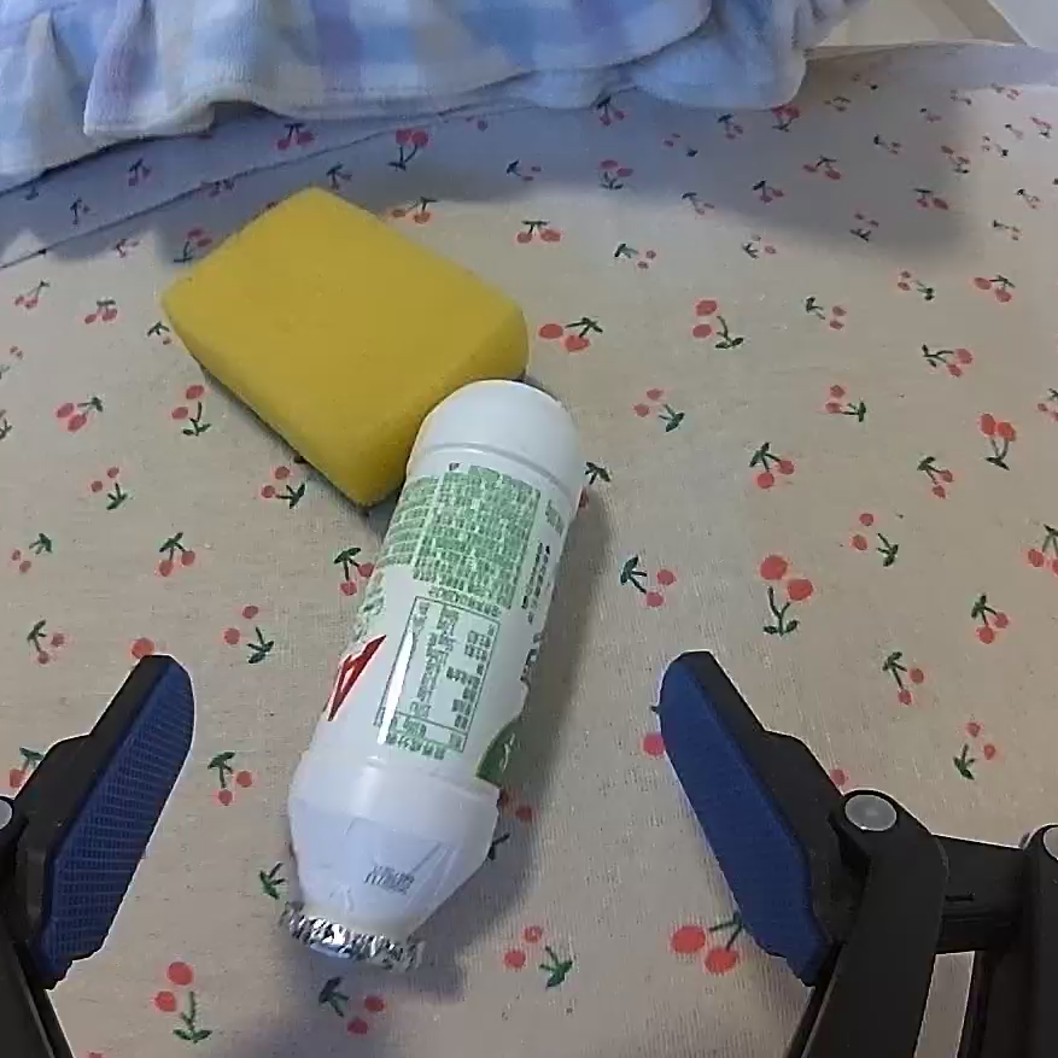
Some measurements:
Suppose a robot drags the cherry-print cloth at (965, 490) a little to the left. Relative to the image, is that toward the centre or away from the centre?
Answer:
Toward the centre.
In pixel coordinates where y counts downward from the top row, which of the white plastic bottle at (442, 658) or the yellow sponge has the smaller y value?
Answer:
The yellow sponge.
